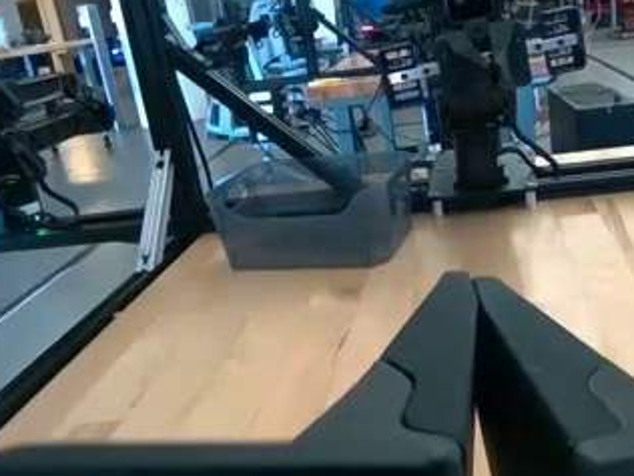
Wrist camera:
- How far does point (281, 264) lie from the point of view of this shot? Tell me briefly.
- The estimated depth of point (281, 264) from the camera is 67.3cm.
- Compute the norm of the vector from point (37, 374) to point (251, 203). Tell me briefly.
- The distance from point (37, 374) to point (251, 203) is 28.4cm.
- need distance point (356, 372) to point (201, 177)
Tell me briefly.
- Going straight from point (356, 372) to point (201, 177) covers 41.3cm.
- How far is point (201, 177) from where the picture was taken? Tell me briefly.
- Relative to the camera, point (201, 177) sits at a depth of 80.7cm.
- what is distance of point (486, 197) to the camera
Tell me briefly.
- Point (486, 197) appears at a camera distance of 71.2cm.
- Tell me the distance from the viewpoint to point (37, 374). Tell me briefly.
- Point (37, 374) appears at a camera distance of 54.9cm.
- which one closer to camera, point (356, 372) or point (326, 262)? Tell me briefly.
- Checking point (356, 372) against point (326, 262), the one with less depth is point (356, 372).
